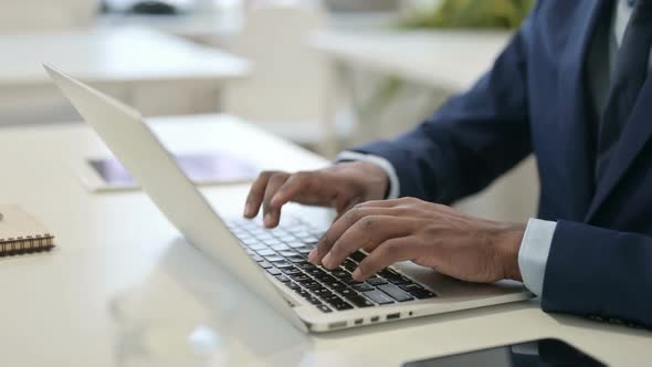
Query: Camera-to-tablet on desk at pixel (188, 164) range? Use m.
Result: 1.68 m
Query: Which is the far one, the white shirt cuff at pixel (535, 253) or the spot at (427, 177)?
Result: the spot at (427, 177)
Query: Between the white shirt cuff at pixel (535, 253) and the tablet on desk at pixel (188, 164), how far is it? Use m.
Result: 0.59 m
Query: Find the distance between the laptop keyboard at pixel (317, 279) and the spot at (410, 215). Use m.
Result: 0.09 m
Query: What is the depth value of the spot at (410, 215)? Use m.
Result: 1.22 m
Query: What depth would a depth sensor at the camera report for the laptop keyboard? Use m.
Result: 1.20 m
